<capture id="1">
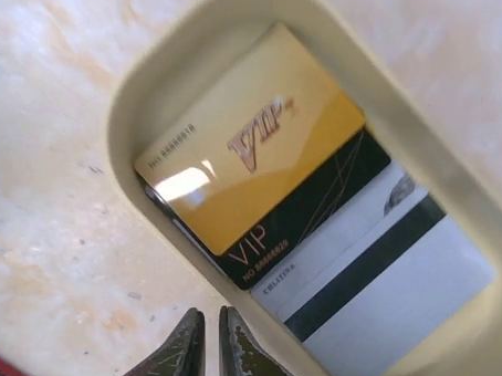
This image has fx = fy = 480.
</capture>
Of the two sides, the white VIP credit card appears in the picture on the right.
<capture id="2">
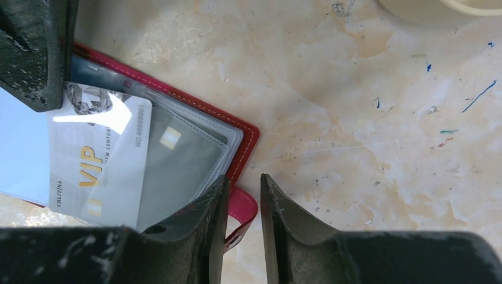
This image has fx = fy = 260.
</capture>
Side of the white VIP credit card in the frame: left.
